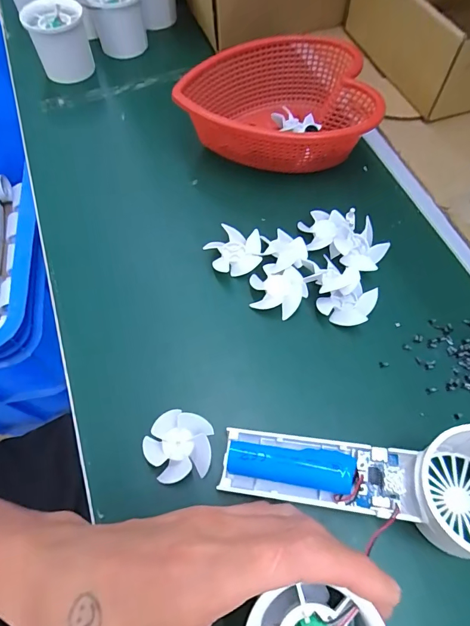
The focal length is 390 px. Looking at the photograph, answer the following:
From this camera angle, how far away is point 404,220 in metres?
0.32

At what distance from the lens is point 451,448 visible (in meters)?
0.23

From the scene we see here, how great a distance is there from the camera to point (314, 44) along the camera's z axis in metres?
0.34

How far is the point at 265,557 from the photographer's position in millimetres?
149

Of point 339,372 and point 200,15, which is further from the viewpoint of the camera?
point 200,15

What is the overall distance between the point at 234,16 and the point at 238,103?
0.409 ft

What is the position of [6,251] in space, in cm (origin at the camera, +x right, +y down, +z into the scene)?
(-46.5, -12.4, 79.3)

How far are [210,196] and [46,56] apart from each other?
242 mm

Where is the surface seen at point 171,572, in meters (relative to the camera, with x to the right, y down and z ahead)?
(-0.024, 0.098, 0.147)

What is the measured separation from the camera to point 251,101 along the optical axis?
1.232 feet

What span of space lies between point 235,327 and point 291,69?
0.25 meters

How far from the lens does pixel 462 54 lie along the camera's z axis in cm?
30.2

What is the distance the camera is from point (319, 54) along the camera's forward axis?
1.128 feet

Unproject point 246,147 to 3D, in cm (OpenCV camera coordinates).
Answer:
(0.9, -13.1, 30.9)

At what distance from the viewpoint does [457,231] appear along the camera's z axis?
31.2cm

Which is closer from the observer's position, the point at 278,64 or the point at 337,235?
the point at 337,235

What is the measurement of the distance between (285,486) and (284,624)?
0.204 feet

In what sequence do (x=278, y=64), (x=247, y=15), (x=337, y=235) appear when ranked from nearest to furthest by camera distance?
(x=337, y=235), (x=278, y=64), (x=247, y=15)

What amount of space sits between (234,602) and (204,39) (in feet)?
1.75

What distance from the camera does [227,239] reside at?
0.972 ft

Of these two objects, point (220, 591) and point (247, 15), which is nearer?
point (220, 591)

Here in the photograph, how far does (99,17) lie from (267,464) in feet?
1.42

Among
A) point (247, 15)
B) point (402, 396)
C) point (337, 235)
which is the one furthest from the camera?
point (247, 15)
